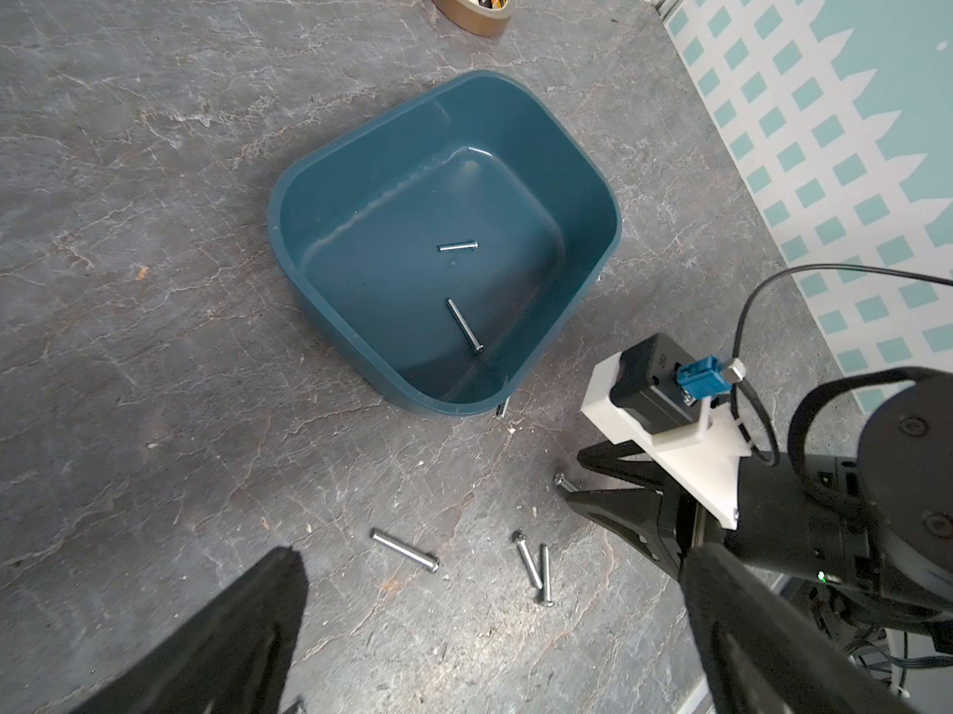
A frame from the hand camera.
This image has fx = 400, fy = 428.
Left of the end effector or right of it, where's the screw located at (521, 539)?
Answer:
Right
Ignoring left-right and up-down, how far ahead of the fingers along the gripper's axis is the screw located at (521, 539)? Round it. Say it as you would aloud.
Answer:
Five inches
